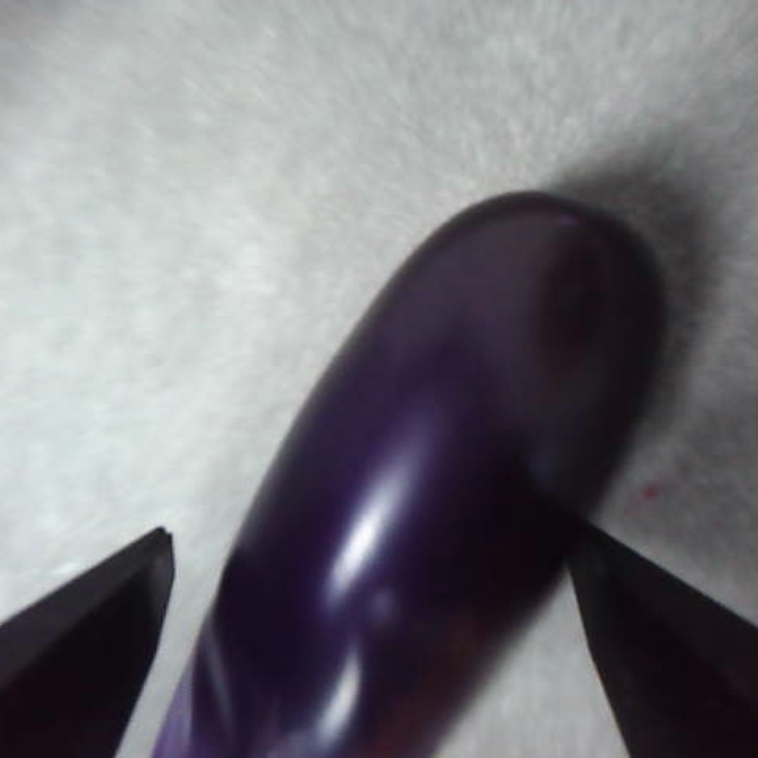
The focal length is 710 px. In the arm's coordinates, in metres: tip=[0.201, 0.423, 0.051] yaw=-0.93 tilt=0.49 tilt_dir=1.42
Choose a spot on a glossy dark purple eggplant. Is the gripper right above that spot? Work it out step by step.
Glossy dark purple eggplant: pixel (436, 506)
Going straight down, the gripper lands at: (376, 547)
Offset right in the image: about 0.016 m
Offset up in the image: about 0.013 m
Image right, in the arm's axes = (cos(yaw), sin(yaw)) = (cos(-0.93), sin(-0.93)) = (0.598, -0.802)
Image up, in the arm's axes = (-sin(yaw), cos(yaw)) = (0.802, 0.598)
Move = offset right * image right + offset up * image up = 0.016 * (0.598, -0.802) + 0.013 * (0.802, 0.598) = (0.020, -0.005) m
New position = tip + move = (0.201, 0.423) + (0.020, -0.005) = (0.221, 0.418) m
Length of the move = sqrt(0.020^2 + (-0.005)^2) = 0.021 m
Lined up (within 0.02 m)? 0.021 >= 0.02, so no
